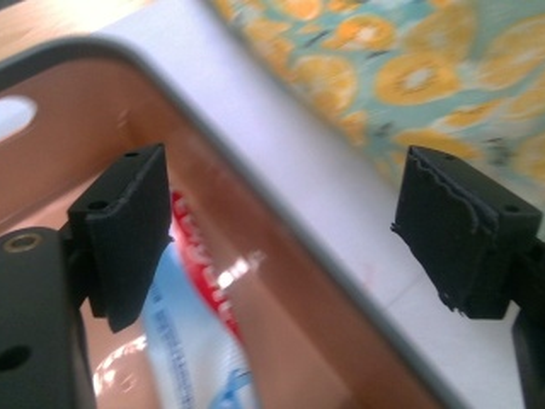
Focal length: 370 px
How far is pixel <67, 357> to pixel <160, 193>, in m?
0.060 m.
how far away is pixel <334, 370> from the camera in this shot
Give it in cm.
19.2 cm.
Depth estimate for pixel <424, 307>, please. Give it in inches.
8.3 in.
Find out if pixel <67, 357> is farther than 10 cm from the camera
No.
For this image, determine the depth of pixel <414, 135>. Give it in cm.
23.9 cm.
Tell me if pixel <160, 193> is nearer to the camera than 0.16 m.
Yes.
